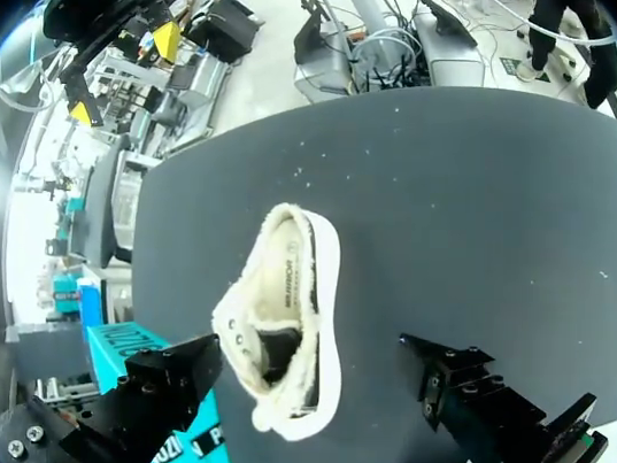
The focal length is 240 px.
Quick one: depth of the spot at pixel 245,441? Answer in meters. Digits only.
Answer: 0.291
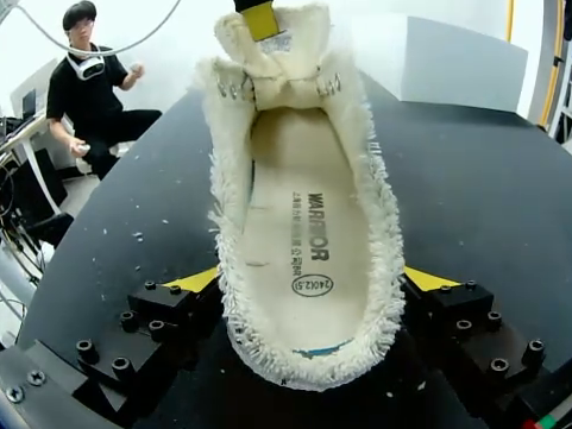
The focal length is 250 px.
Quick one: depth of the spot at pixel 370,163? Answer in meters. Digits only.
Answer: 0.107
